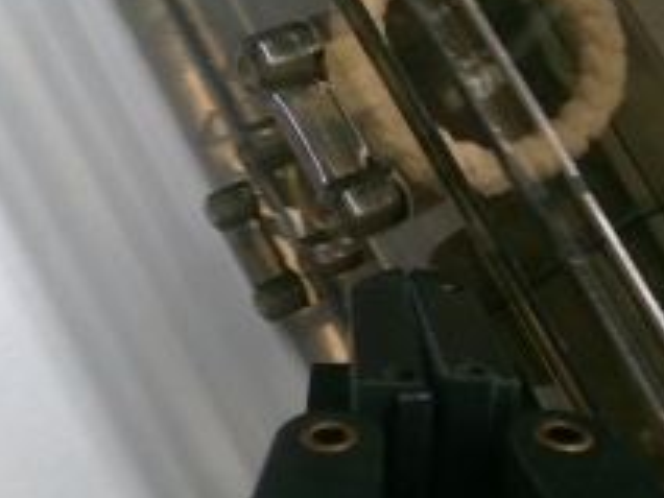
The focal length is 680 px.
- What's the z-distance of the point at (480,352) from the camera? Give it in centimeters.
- around 7.9 cm
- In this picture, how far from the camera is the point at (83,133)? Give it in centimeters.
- around 18.1 cm
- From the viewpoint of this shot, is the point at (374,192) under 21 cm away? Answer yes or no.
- yes
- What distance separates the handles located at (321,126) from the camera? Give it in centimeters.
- around 10.8 cm
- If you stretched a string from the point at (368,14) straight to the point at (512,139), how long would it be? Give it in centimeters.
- around 2.7 cm
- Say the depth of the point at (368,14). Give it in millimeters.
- around 95 mm
